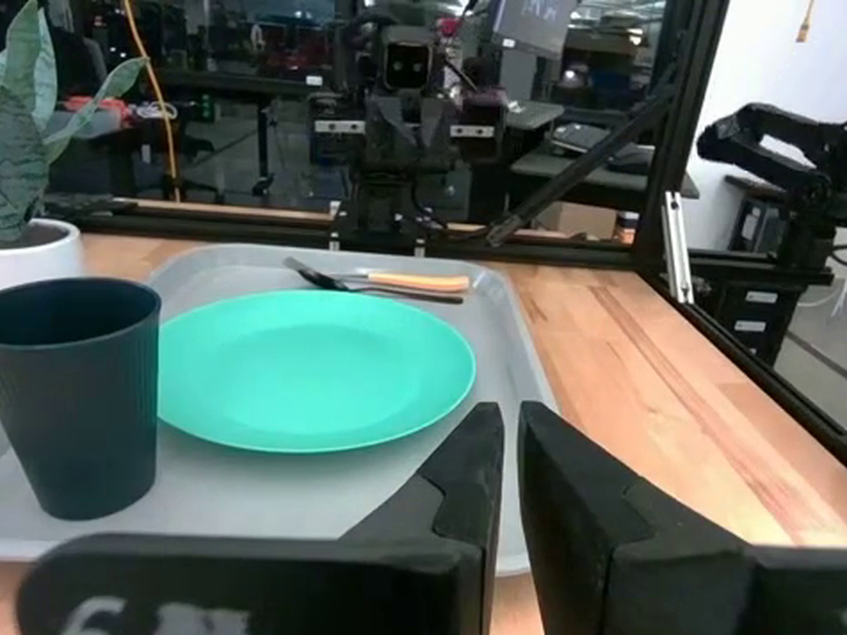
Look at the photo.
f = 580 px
Along whichever side is longest, how long is the cup? -> About 4.8 inches
Which is closer to where the photo was taken from, the dark spoon or the cup? -> The cup
